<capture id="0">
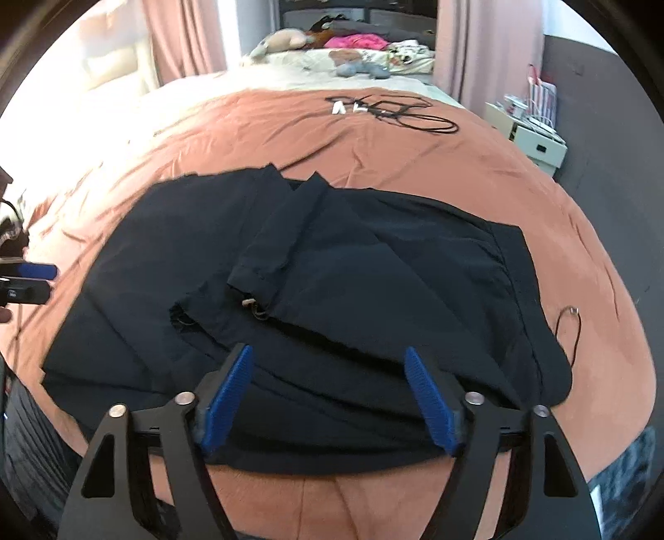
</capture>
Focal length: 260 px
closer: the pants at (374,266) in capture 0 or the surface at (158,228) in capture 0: pants at (374,266) in capture 0
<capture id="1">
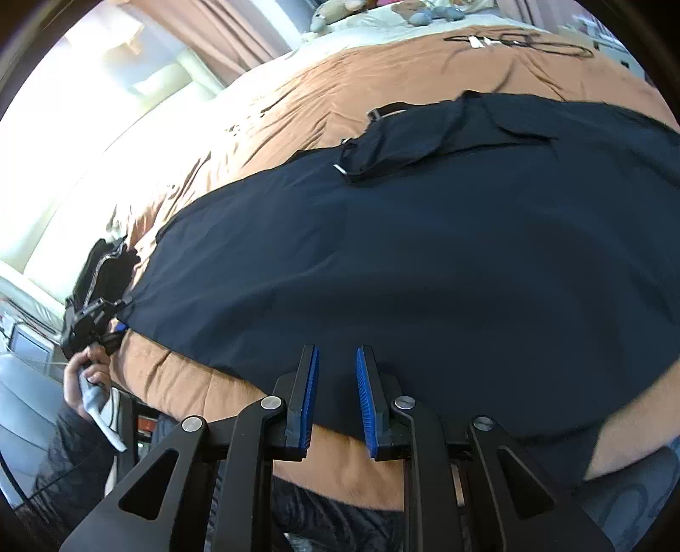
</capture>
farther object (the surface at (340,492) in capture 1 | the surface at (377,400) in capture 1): surface at (340,492) in capture 1
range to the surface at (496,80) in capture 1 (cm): 25.9
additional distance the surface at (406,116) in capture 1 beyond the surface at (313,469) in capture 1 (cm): 9.1
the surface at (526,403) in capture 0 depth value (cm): 15.1
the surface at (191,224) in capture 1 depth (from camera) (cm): 39.8
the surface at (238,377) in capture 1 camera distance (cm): 18.8
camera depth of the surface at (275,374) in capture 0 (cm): 17.2
